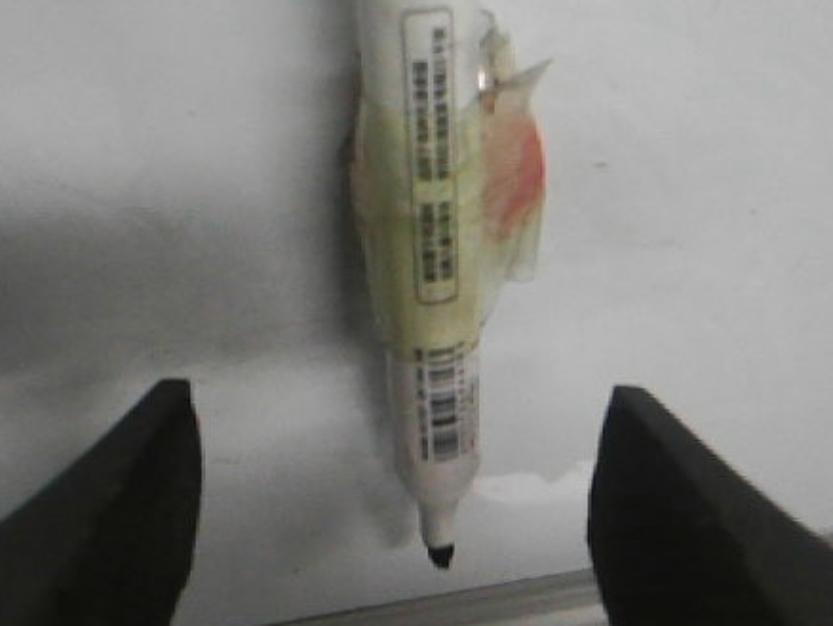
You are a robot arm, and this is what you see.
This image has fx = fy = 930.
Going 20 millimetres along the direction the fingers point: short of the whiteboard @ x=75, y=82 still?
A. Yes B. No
A

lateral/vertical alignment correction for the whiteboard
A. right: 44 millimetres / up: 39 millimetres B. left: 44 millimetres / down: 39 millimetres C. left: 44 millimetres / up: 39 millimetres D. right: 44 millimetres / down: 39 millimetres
C

